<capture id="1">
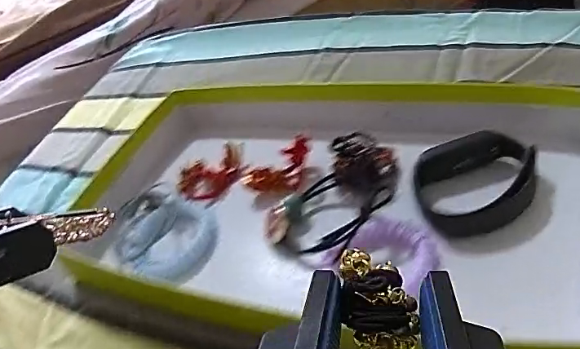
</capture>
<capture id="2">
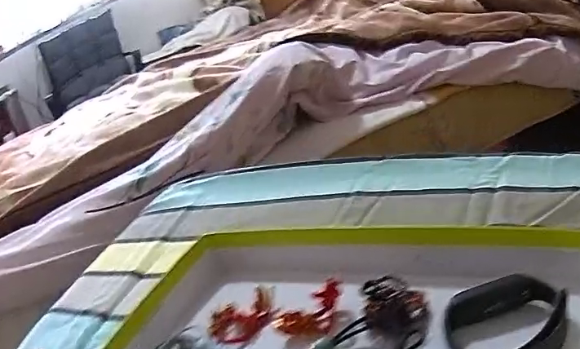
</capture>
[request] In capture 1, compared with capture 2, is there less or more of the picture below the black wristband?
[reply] more
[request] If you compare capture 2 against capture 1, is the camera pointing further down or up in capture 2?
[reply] up
